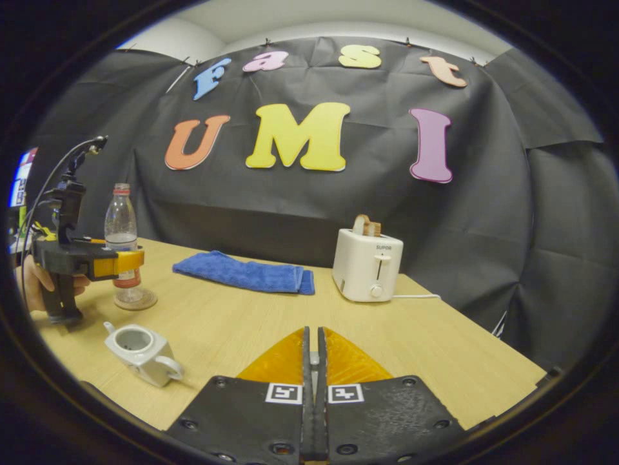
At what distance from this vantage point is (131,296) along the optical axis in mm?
274

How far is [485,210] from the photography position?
0.532 m

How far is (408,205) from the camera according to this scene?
24.51 inches

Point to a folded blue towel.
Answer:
(243,272)

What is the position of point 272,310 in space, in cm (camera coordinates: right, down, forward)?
(-7.1, 16.8, 37.6)

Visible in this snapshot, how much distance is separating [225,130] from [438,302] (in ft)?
3.275

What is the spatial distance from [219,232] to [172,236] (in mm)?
259

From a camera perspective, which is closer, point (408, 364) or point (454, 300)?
point (408, 364)

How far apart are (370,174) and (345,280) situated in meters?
0.382

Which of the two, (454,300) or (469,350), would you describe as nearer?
(469,350)

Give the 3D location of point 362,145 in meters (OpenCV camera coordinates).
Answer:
(0.168, -0.322, 0.624)

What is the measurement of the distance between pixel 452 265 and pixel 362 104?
698mm

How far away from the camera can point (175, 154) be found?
74.7 centimetres

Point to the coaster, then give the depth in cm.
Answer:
[137, 305], 26.9 cm

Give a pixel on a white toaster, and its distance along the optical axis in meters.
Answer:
[366,264], 0.438 meters

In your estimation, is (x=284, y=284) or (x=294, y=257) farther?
(x=294, y=257)

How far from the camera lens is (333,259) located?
696mm

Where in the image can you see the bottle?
(121, 232)

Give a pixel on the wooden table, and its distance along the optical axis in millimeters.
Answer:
(416, 336), 296 millimeters

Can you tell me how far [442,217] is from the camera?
597 mm

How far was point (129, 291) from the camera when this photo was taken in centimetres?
27.2

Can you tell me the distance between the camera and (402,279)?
0.632 m

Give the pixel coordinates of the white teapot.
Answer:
[142,352]
